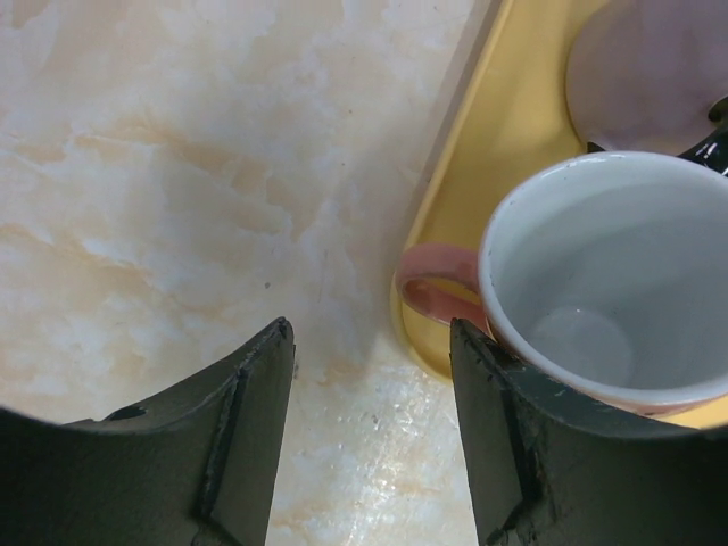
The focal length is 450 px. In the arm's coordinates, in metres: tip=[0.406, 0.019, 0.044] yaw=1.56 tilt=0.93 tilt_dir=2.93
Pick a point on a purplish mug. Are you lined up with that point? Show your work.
Purplish mug: at (597, 273)
Where the gripper would land if lowered straight down: (356, 325)
Gap right in the image ≈ 0.079 m
Gap up in the image ≈ 0.019 m
Image right, in the arm's axes = (cos(yaw), sin(yaw)) = (cos(1.56), sin(1.56)) = (0.011, 1.000)
Image up, in the arm's axes = (-sin(yaw), cos(yaw)) = (-1.000, 0.011)
Move = gap right × image right + gap up × image up = 0.079 × (0.011, 1.000) + 0.019 × (-1.000, 0.011) = (-0.018, 0.079) m
Target = tip + move = (0.406, 0.019) + (-0.018, 0.079) = (0.388, 0.098) m
Length of the move = √((-0.018)² + 0.079²) = 0.081 m
Lined up (within 0.02 m)? 0.081 ≥ 0.02, so no
